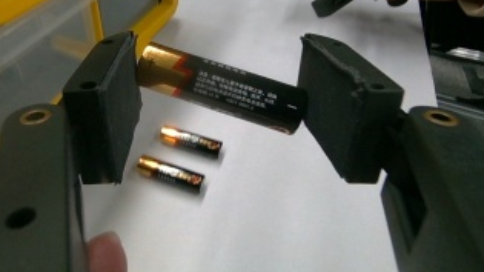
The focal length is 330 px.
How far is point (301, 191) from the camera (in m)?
0.24
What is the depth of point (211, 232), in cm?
21.7
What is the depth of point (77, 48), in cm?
27.4
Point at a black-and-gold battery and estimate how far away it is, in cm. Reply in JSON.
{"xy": [155, 169], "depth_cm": 23.9}
